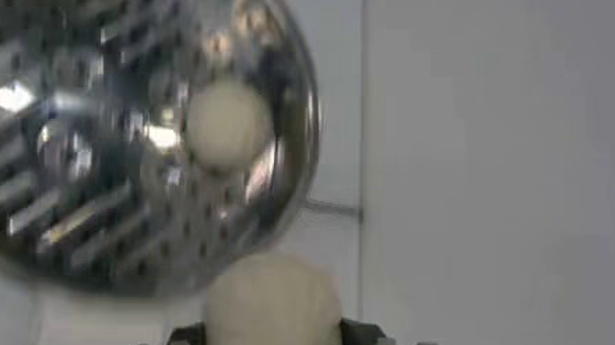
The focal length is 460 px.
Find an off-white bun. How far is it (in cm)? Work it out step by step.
Pixel: (228, 122)
Endpoints: (195, 156), (257, 94)
Span in the image = √((257 - 195)² + (156 - 94)²) = 88 px
Real span ≈ 7.4 cm
Distance = focal length × real span / span in the image = 460 × 7.4 / 88 = 38.7 cm
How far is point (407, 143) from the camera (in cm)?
59.9
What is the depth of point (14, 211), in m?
0.33
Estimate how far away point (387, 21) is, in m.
0.67
